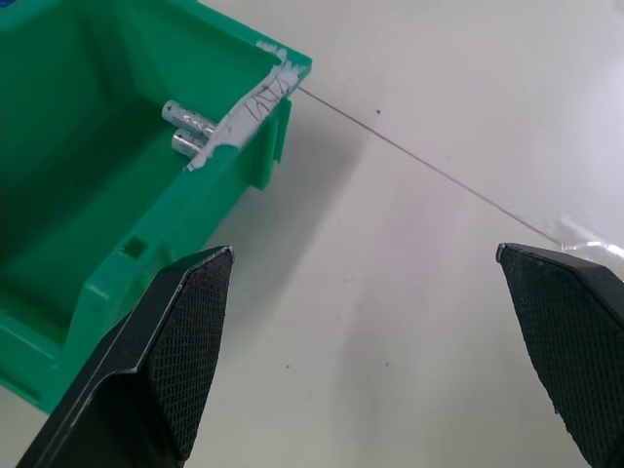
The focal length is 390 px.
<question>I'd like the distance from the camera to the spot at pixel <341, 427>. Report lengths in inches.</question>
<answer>That's 7.6 inches.</answer>
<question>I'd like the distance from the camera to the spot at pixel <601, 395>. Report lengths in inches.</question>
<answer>That's 2.5 inches.</answer>
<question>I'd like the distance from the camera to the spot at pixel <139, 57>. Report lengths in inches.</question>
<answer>That's 9.2 inches.</answer>
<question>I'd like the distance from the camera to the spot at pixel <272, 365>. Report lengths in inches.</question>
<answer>That's 8.0 inches.</answer>
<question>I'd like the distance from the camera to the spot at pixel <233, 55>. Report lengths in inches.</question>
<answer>That's 8.3 inches.</answer>
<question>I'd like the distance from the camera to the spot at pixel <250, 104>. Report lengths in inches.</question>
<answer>That's 7.2 inches.</answer>
